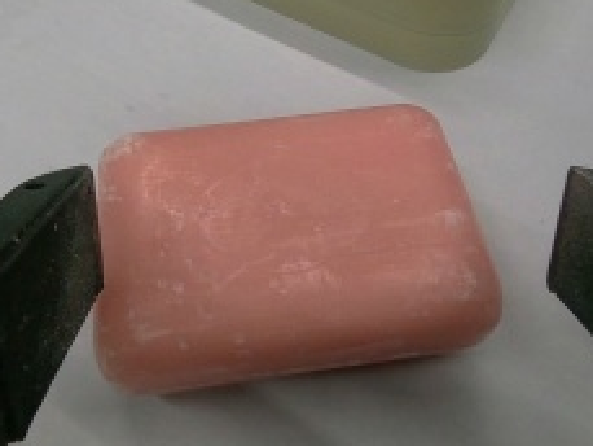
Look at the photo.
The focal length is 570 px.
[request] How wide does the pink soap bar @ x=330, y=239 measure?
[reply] approx. 2.8 in
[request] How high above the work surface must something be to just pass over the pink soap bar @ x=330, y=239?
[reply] approx. 1.2 in
